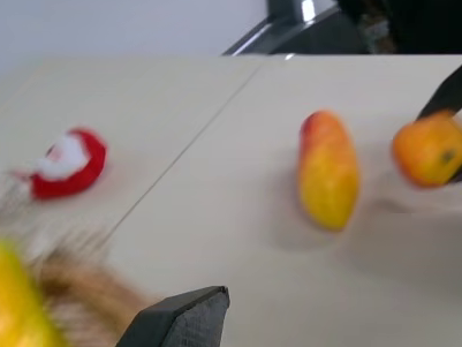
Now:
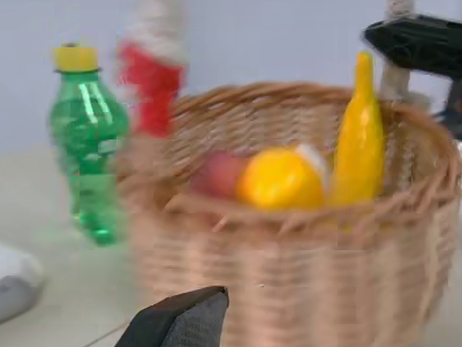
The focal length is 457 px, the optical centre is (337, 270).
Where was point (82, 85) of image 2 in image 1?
out of view
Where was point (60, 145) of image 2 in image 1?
out of view
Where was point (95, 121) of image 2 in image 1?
out of view
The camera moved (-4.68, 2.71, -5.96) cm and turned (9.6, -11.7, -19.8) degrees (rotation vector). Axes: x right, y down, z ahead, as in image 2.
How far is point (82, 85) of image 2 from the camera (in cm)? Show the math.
Same point in image 1: out of view, so can't triangulate
Depth ≈ 33.5 cm
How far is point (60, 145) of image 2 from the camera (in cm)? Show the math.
Same point in image 1: out of view, so can't triangulate
Depth ≈ 34.5 cm
